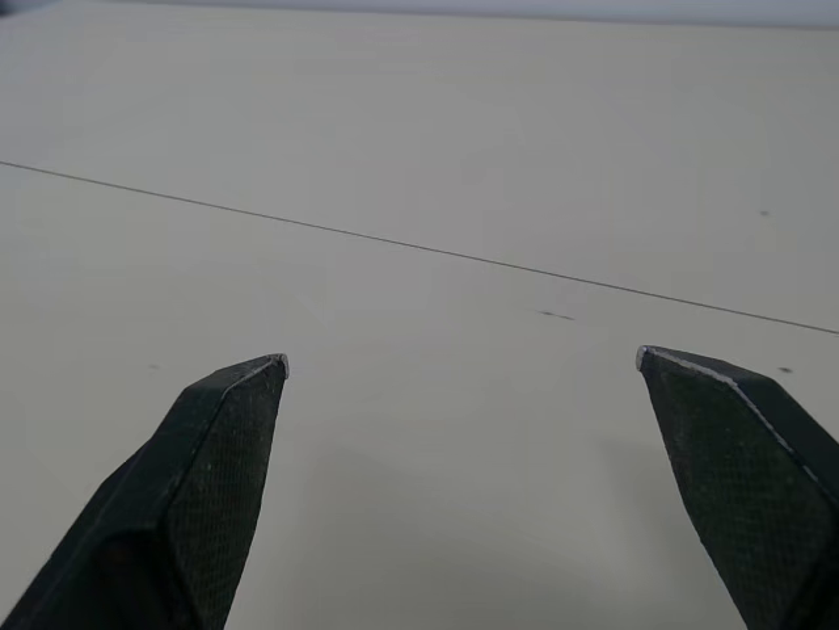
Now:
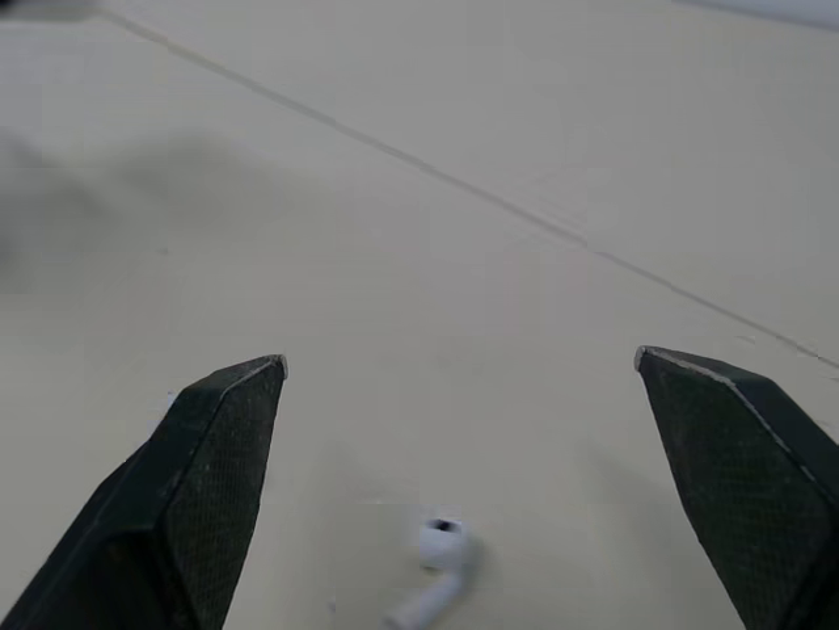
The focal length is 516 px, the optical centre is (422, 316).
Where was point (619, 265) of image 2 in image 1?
[346, 245]
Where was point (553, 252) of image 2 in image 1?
[285, 250]
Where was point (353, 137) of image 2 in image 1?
[84, 195]
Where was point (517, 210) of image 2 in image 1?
[251, 222]
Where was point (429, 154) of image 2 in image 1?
[165, 193]
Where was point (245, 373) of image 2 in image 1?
on the gripper
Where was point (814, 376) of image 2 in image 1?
[514, 289]
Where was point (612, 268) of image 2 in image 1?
[340, 249]
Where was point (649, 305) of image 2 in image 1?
[372, 271]
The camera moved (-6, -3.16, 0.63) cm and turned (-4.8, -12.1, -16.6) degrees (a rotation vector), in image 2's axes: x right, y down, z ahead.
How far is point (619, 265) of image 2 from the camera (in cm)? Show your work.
Same point in image 1: (346, 245)
Lens distortion: small
Without the rotation = (346, 245) rotated by (4.8, 12.1, 16.6) degrees = (484, 198)
Shift in x = 484 - 619 = -135 px
Pixels from centre = 484 - 422 = 62 px
Depth = (focal length * move right - pixels from centre * move ahead) / shift = (516 * (-6) - 62 * 0.63) / (-135) = (-3096 - 39.06) / (-135) = -3135.06 / (-135) = 23.2 cm
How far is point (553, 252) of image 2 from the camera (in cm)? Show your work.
Same point in image 1: (285, 250)
Lens distortion: small
Without the rotation = (285, 250) rotated by (4.8, 12.1, 16.6) degrees = (425, 188)
Shift in x = 425 - 553 = -128 px
Pixels from centre = 425 - 422 = 3 px
Depth = (focal length * move right - pixels from centre * move ahead) / shift = (516 * (-6) - 3 * 0.63) / (-128) = (-3096 - 1.89) / (-128) = -3097.89 / (-128) = 24.2 cm
